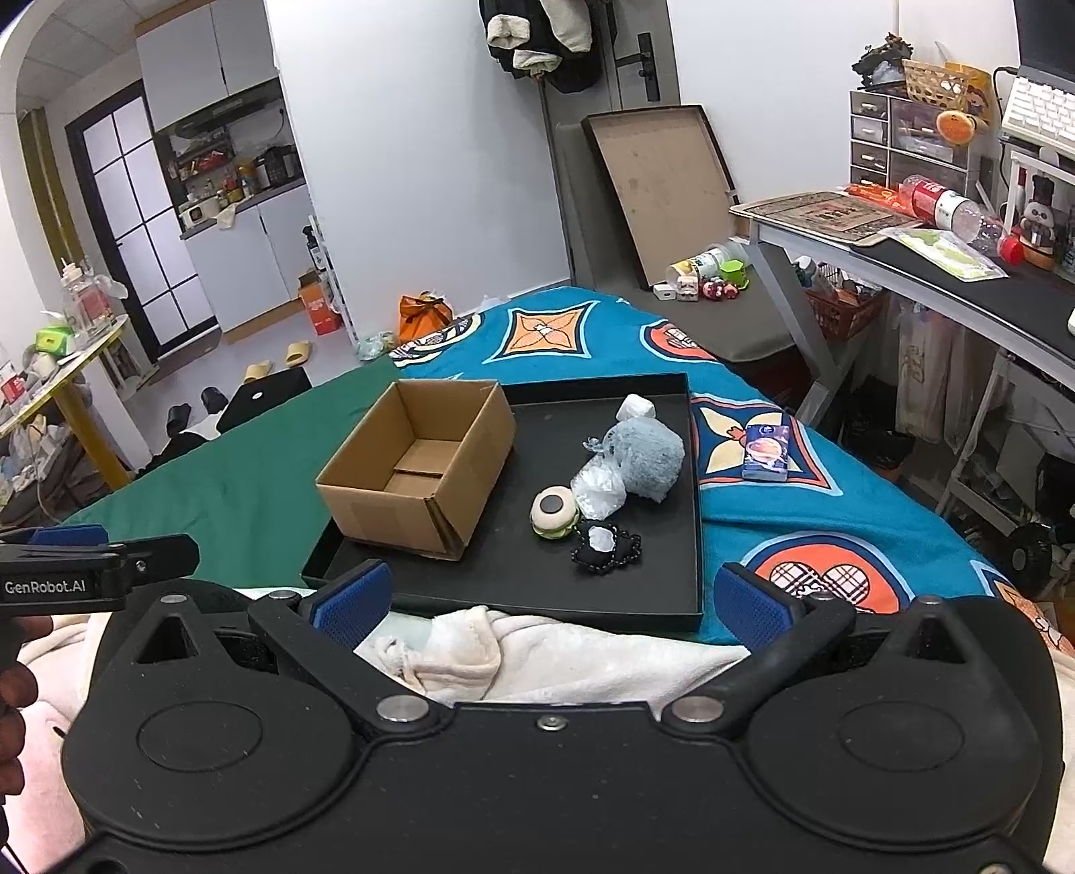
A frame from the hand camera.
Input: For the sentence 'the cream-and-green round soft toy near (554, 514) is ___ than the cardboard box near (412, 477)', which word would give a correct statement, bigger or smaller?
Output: smaller
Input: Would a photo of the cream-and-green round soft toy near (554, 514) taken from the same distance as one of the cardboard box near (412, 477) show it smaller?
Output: yes
